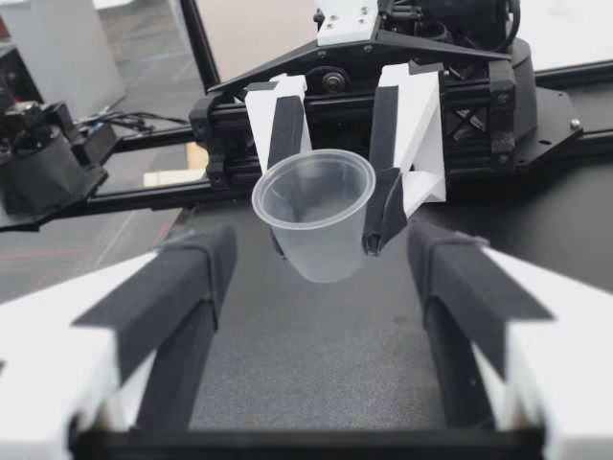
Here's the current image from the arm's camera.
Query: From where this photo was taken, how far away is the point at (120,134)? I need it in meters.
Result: 0.901 m
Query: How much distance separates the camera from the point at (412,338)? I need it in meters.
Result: 0.443 m
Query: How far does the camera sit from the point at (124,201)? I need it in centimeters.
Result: 71.1 cm
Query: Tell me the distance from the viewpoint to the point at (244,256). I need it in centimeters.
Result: 58.6 cm
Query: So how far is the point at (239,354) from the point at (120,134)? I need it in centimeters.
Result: 53.9 cm
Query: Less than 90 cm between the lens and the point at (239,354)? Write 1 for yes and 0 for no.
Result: 1
